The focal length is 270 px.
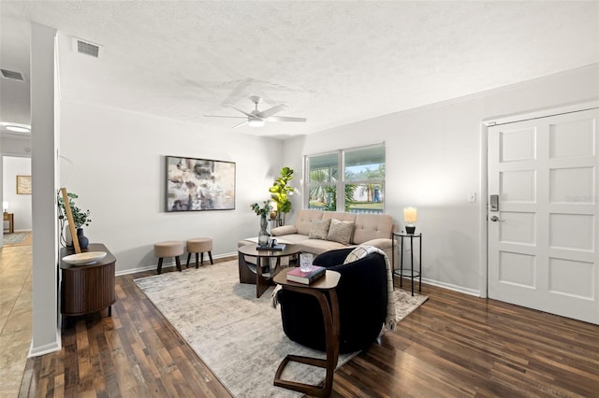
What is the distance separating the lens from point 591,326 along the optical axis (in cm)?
273

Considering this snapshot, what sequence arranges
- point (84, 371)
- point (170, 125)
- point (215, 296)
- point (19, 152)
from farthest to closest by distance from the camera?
point (19, 152), point (170, 125), point (215, 296), point (84, 371)

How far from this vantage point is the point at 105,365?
6.77 feet

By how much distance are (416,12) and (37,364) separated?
3885 millimetres

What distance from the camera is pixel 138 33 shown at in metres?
2.29

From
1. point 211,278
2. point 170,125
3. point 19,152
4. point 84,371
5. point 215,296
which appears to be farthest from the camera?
point 19,152

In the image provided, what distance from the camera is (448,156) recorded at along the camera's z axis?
3857mm

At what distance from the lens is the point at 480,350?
89.7 inches

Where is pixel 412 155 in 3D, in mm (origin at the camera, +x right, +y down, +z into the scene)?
(1764, -681, 4258)

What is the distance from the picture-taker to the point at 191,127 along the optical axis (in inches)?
203

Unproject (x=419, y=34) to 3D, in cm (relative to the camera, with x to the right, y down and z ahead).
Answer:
(101, -138, 228)

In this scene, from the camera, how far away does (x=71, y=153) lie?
402cm

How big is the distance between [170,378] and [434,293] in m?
3.21

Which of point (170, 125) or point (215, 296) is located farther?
point (170, 125)

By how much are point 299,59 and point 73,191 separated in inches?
151

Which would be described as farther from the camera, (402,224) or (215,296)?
(402,224)

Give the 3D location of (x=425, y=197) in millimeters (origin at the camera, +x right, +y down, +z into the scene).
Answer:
(1896, -21, 4102)

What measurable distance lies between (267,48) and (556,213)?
354 centimetres

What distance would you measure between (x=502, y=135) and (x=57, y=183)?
17.1ft

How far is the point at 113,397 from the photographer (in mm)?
1735

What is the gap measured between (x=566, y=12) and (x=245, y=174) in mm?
5159

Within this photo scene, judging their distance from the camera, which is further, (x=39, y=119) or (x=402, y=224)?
(x=402, y=224)

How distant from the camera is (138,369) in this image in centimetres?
202
